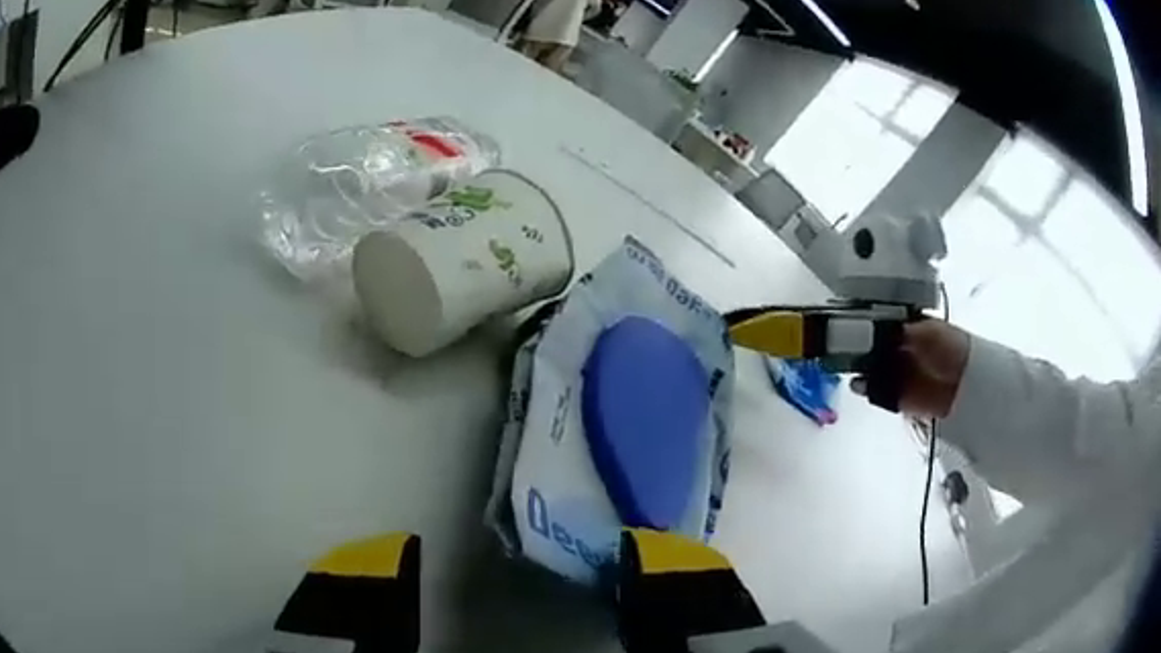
Once the picture is rotated 180 degrees, which would have the larger top-origin y pixel value, the pale tissue pack or the paper cup? -> the paper cup
If this photo were rotated 180 degrees, which would then sit nearer the bottom edge, the pale tissue pack or the paper cup? -> the paper cup
